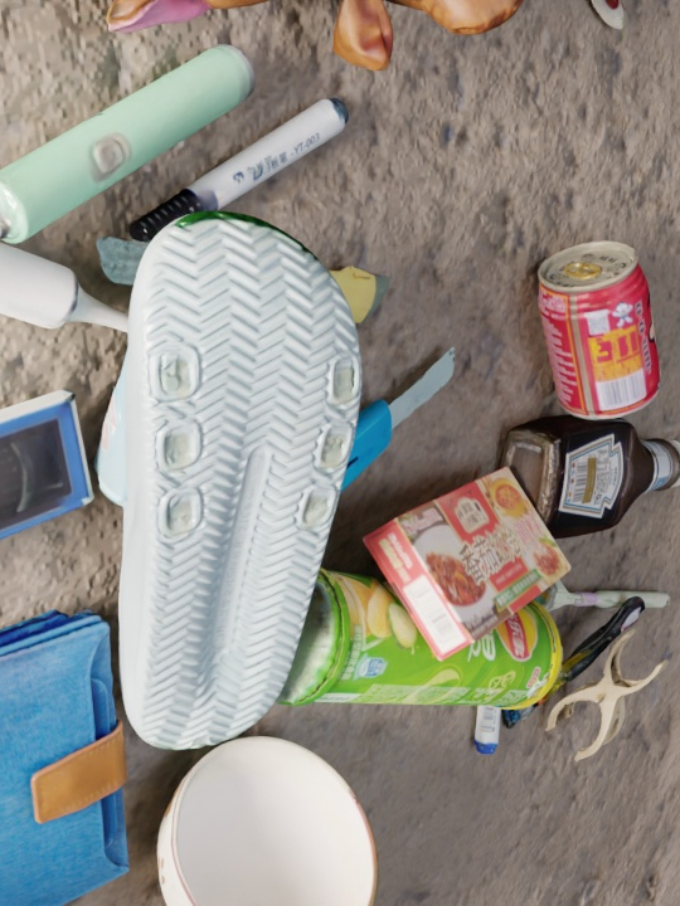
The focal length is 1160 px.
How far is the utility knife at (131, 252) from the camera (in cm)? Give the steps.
Opposite edges: (98, 254), (383, 298)
Actual size across the line of sight: about 13.4 cm
Apparent size = sqrt((383 - 98)^2 + (298 - 254)^2) = 288 px
Depth = focal length * actual size / apparent size = 1160 * 13.4 / 288 = 54.0 cm
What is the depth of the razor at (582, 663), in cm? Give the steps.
Opposite edges: (505, 726), (643, 600)
Actual size across the line of sight: about 13.2 cm
Apparent size = sqrt((643 - 505)^2 + (726 - 600)^2) = 187 px
Depth = focal length * actual size / apparent size = 1160 * 13.2 / 187 = 81.9 cm
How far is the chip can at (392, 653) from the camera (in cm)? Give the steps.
Opposite edges: (299, 642), (562, 647)
Actual size across the line of sight: about 14.6 cm
Apparent size = sqrt((562 - 299)^2 + (647 - 642)^2) = 263 px
Depth = focal length * actual size / apparent size = 1160 * 14.6 / 263 = 64.4 cm
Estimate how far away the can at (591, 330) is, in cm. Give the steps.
Opposite edges: (582, 243), (615, 418)
Actual size across the line of sight: about 11.1 cm
Apparent size = sqrt((615 - 582)^2 + (418 - 243)^2) = 178 px
Depth = focal length * actual size / apparent size = 1160 * 11.1 / 178 = 72.3 cm
